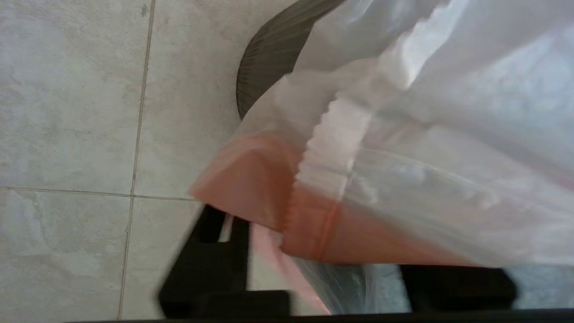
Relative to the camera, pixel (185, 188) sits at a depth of 35.7 centimeters.
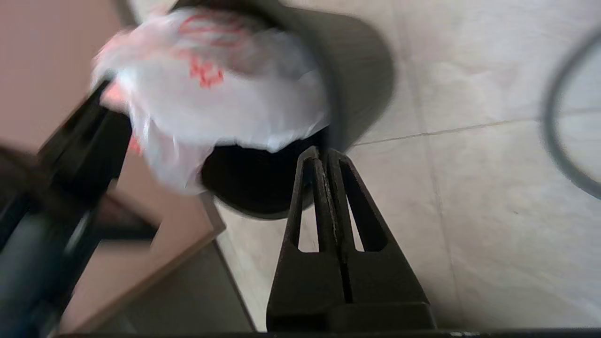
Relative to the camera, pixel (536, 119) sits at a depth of 39.4 centimeters.
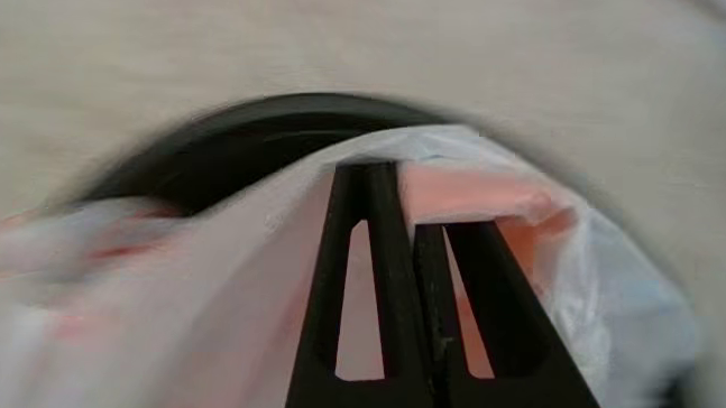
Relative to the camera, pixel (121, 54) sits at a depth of 53.0 centimeters.
